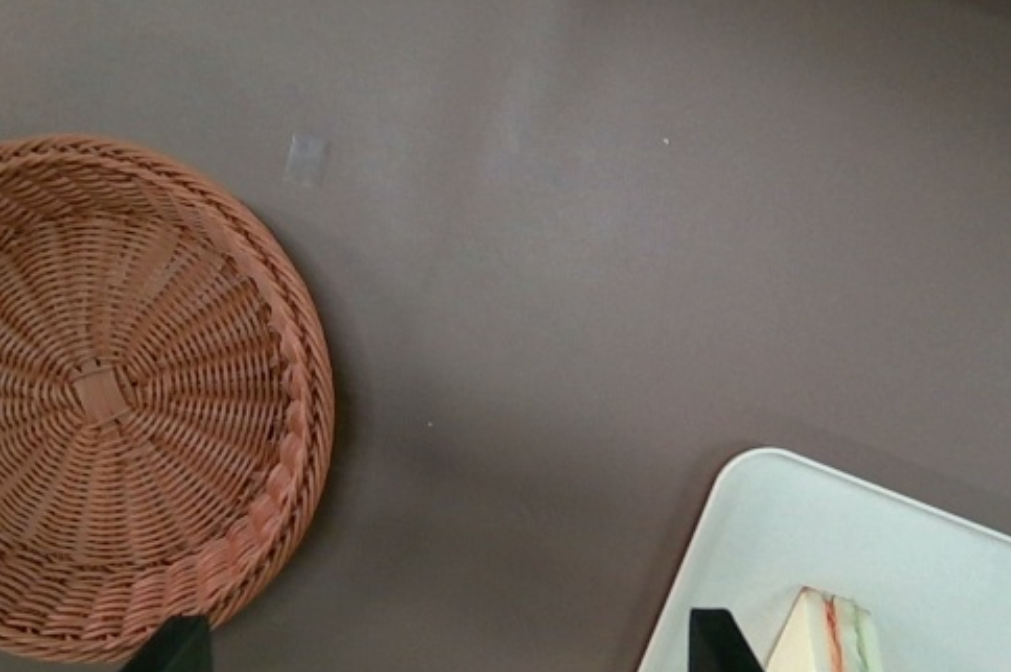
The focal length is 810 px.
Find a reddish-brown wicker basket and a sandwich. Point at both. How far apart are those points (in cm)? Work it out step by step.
Reddish-brown wicker basket: pixel (72, 389), depth ≈ 49.1 cm
Sandwich: pixel (832, 652), depth ≈ 47.2 cm
Gap across the image ≈ 48.0 cm
Depth gap = 49.1 - 47.2 = 1.9 cm
Straight-line distance = √(gap across the image² + depth gap²) = √(48.0² + 1.9²) = 48.0 cm
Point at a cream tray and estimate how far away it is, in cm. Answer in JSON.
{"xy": [959, 568], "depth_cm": 49.0}
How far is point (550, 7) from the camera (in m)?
0.486
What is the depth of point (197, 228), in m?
0.474
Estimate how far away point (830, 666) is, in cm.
46.8
